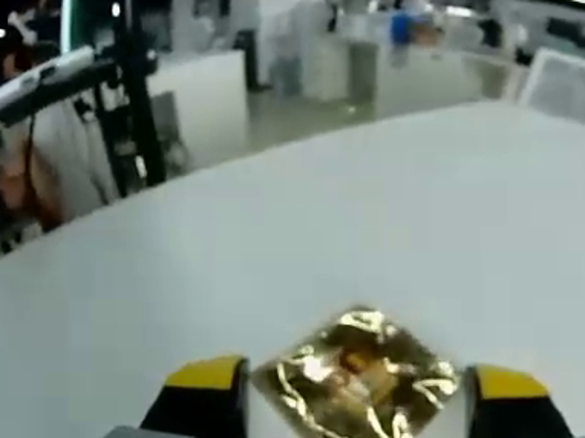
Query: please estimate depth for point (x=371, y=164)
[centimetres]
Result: 28.3
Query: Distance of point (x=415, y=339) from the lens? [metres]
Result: 0.127
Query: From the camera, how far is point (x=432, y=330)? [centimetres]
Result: 13.1
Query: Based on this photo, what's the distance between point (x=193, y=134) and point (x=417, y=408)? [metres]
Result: 1.755
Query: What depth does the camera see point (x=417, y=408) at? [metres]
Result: 0.100
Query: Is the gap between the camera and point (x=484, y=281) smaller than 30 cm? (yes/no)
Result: yes
